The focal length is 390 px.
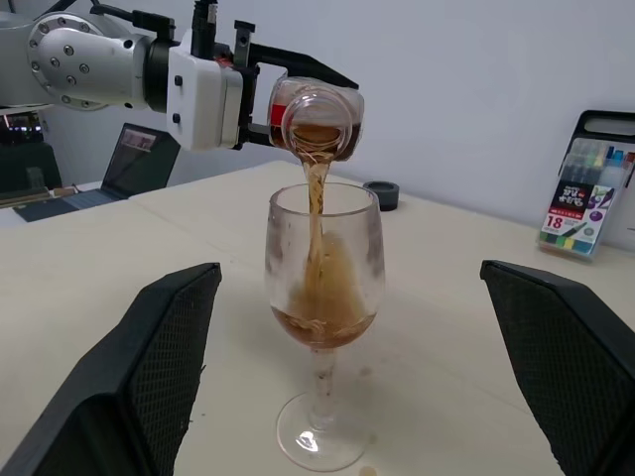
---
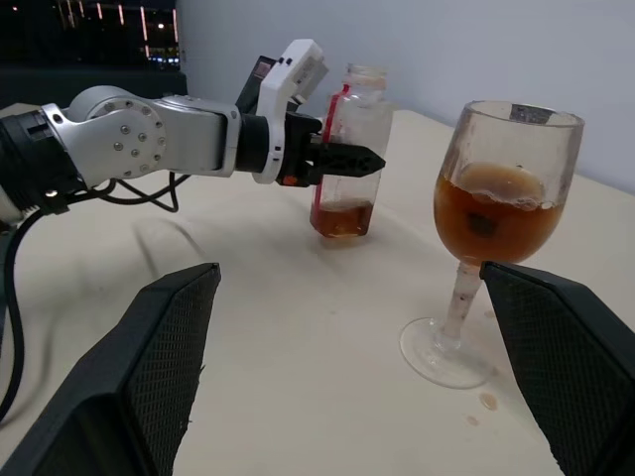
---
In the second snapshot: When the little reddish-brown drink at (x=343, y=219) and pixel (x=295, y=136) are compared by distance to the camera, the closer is pixel (x=295, y=136).
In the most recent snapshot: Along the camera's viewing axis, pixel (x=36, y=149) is 22.7cm out.
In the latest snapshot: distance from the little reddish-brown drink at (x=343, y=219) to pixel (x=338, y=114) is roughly 10.0cm
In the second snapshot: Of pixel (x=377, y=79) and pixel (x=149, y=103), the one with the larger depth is pixel (x=377, y=79).
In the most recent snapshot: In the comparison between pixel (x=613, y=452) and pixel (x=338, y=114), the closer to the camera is pixel (x=613, y=452).
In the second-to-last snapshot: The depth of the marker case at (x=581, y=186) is 50.9cm.
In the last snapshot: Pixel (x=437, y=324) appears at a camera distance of 29.8cm.
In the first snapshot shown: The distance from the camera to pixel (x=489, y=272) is 10.1cm.
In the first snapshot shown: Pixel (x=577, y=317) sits 6.8cm from the camera.
